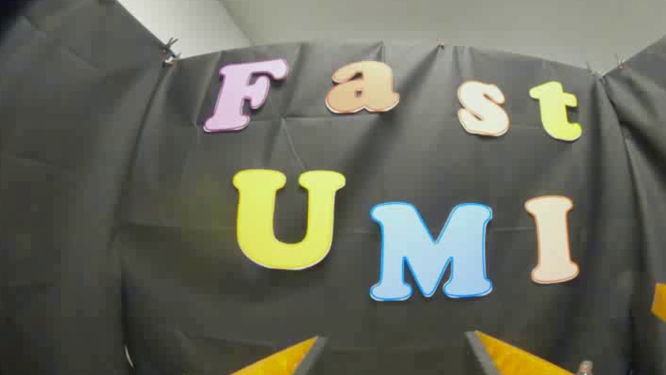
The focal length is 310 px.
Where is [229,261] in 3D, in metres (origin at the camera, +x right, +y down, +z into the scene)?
(-0.348, 0.264, 0.918)

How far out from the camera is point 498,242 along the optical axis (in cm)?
79.2

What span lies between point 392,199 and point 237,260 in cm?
54.4

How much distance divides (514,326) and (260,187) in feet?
3.158

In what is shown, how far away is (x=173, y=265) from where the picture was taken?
36.49 inches

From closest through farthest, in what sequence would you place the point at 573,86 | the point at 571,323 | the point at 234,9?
the point at 571,323 < the point at 573,86 < the point at 234,9

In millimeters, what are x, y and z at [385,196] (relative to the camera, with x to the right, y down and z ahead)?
(159, 32, 898)

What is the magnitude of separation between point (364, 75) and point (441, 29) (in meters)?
1.656

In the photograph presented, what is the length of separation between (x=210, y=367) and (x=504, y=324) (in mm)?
1017

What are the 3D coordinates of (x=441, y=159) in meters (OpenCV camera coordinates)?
(0.334, -0.104, 0.890)

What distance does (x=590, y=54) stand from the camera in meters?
1.678

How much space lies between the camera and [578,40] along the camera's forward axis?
5.264ft

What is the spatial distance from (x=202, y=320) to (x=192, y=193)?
49.8cm

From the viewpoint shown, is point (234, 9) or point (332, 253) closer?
point (332, 253)

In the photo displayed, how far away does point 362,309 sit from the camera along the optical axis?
83.0cm

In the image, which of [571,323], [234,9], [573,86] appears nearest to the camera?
[571,323]

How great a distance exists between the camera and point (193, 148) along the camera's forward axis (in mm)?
1048

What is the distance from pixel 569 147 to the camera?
31.73 inches

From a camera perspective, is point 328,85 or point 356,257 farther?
point 328,85

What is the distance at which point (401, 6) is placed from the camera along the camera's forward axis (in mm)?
1898

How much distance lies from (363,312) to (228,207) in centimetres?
57.7

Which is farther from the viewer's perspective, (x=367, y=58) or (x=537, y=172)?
(x=367, y=58)

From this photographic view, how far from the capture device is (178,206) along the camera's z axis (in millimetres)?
984
